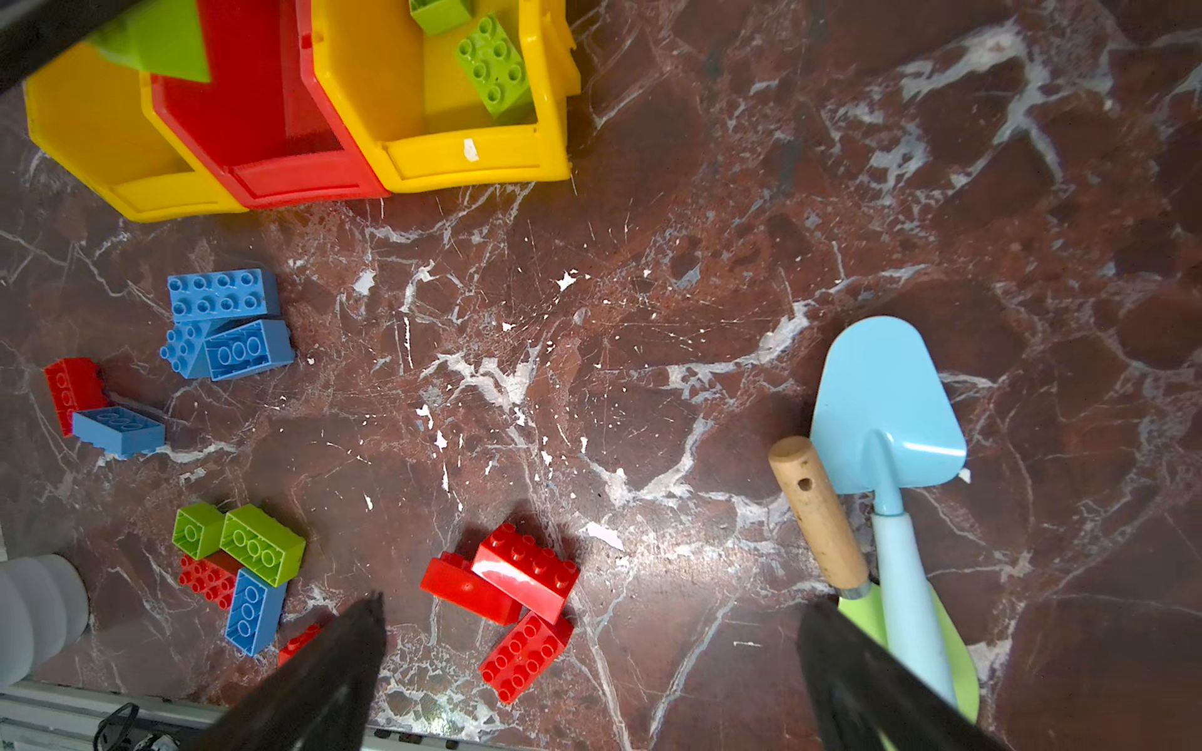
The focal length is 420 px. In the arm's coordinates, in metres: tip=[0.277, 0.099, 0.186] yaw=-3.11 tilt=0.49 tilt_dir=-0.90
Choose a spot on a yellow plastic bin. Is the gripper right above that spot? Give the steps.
Yellow plastic bin: pixel (402, 95)
Where the gripper would land: (666, 440)
Gap right in the picture ≈ -0.161 m
Gap up in the picture ≈ 0.200 m
Picture right, in the arm's axes = (cos(yaw), sin(yaw)) = (cos(-3.11), sin(-3.11)) = (-1.000, -0.032)
Picture up, in the arm's axes = (-sin(yaw), cos(yaw)) = (0.032, -1.000)
Move = gap right · picture right + gap up · picture up = -0.161 · (-1.000, -0.032) + 0.200 · (0.032, -1.000) = (0.167, -0.195) m
Target = tip + move = (0.277, 0.099) + (0.167, -0.195) = (0.444, -0.096) m
Distance to move = √(0.167² + (-0.195)²) = 0.257 m
Lined up (within 0.02 m)? 0.257 ≥ 0.02, so no
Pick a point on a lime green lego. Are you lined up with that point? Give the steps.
Lime green lego: pixel (265, 546)
Where the gripper would land: (666, 440)
Gap right in the picture ≈ -0.319 m
Gap up in the picture ≈ -0.098 m
Picture right, in the arm's axes = (cos(yaw), sin(yaw)) = (cos(-3.11), sin(-3.11)) = (-1.000, -0.032)
Picture up, in the arm's axes = (-sin(yaw), cos(yaw)) = (0.032, -1.000)
Move = gap right · picture right + gap up · picture up = -0.319 · (-1.000, -0.032) + (-0.098) · (0.032, -1.000) = (0.316, 0.108) m
Target = tip + move = (0.277, 0.099) + (0.316, 0.108) = (0.593, 0.207) m
Distance to move = √(0.316² + 0.108²) = 0.334 m
Lined up (within 0.02 m)? 0.334 ≥ 0.02, so no
